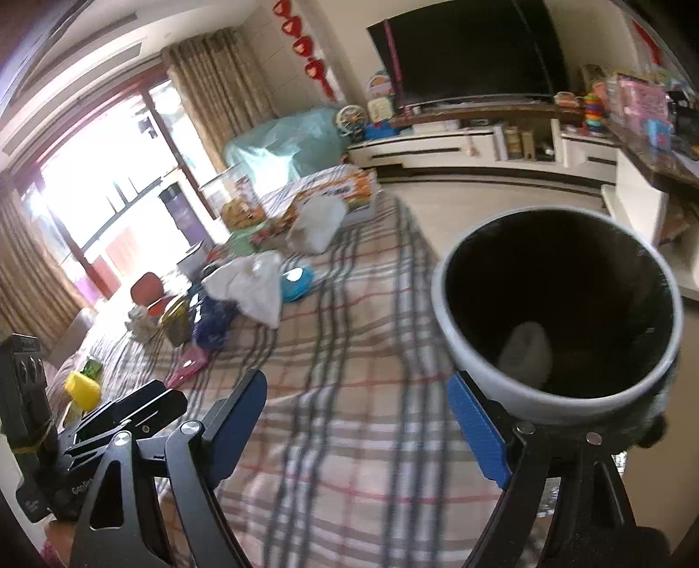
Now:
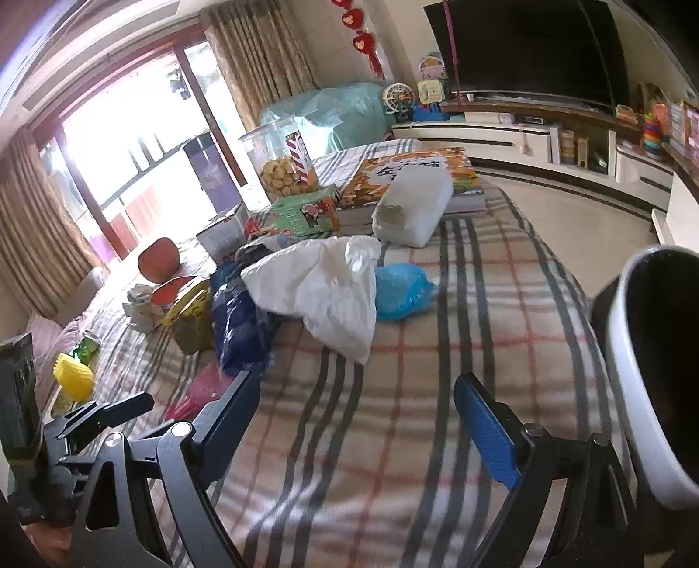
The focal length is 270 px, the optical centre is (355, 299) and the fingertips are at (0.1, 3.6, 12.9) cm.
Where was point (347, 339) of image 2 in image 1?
[264, 313]
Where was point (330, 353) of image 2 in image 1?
[260, 327]
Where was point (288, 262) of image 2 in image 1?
[225, 272]
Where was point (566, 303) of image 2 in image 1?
[403, 270]
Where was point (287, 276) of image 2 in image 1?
[226, 280]
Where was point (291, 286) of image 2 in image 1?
[228, 285]
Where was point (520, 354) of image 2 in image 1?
[362, 307]
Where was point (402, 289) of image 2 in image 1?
[295, 281]
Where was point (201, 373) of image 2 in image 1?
[184, 355]
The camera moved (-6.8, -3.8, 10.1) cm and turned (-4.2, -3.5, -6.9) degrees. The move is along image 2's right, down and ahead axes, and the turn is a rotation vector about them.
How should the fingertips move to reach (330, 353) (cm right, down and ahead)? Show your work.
Same point in image 1: (260, 327)
Lens distortion: small
Corrected for the turn = (260, 327) rotated by (4.2, 3.5, 6.9) degrees = (277, 296)
Shift in y = 296 - 353 = -57 px
Pixels from centre = 296 - 299 = -3 px
Depth = (focal length * move down - pixels from centre * move ahead) / shift = (270 * (-3.8) - (-3) * 10.1) / (-57) = (-1026 - (-30.3)) / (-57) = -995.7 / (-57) = 17.5 cm
Right of the camera = (x - centre x) * depth / focal length = (330 - 355) * 17.5 / 270 = -1.6 cm
Down from the camera = (y - centre y) * depth / focal length = (353 - 299) * 17.5 / 270 = 3.5 cm
From the fingertips = (right, down, depth) - fingertips = (-1.6, 3.5, 17.5) - (0.1, 3.6, 12.9) = (-1.7, -0.1, 4.6) cm
Between the fingers? no
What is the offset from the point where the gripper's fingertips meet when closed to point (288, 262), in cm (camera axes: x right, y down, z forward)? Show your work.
Same point in image 1: (225, 272)
Lens distortion: too large to triangulate
Depth ≈ 14.1 cm
Right of the camera = (x - centre x) * depth / focal length = (288 - 355) * 14.1 / 270 = -3.5 cm
Down from the camera = (y - centre y) * depth / focal length = (262 - 299) * 14.1 / 270 = -1.9 cm
From the fingertips = (right, down, depth) - fingertips = (-3.5, -1.9, 14.1) - (0.1, 3.6, 12.9) = (-3.6, -5.5, 1.2) cm
Between the fingers? no
